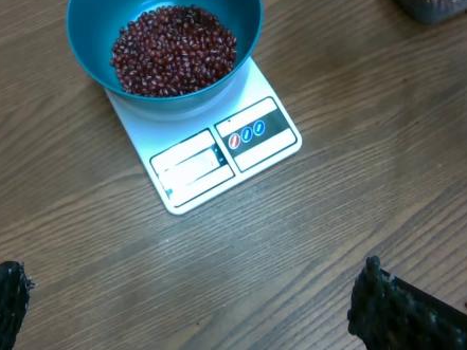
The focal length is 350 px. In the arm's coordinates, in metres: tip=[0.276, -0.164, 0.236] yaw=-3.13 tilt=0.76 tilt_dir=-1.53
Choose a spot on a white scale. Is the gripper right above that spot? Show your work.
White scale: at (207, 144)
Spot straight below the gripper: (198, 273)
Error right in the image ≈ 0.007 m
Error up in the image ≈ 0.123 m
Image right, in the arm's axes = (cos(yaw), sin(yaw)) = (cos(-3.13), sin(-3.13)) = (-1.000, -0.012)
Image up, in the arm's axes = (-sin(yaw), cos(yaw)) = (0.012, -1.000)
Move = error right * image right + error up * image up = 0.007 * (-1.000, -0.012) + 0.123 * (0.012, -1.000) = (-0.006, -0.123) m
Target = tip + move = (0.276, -0.164) + (-0.006, -0.123) = (0.270, -0.287) m
Length of the move = sqrt((-0.006)^2 + (-0.123)^2) = 0.123 m
Lined up (within 0.02 m)? 0.123 >= 0.02, so no
